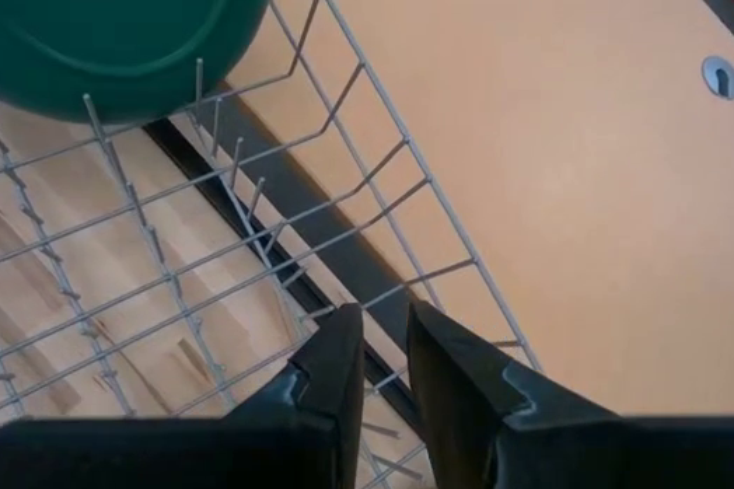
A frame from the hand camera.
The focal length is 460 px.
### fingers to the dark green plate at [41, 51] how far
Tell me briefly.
About 28.6 centimeters straight-line.

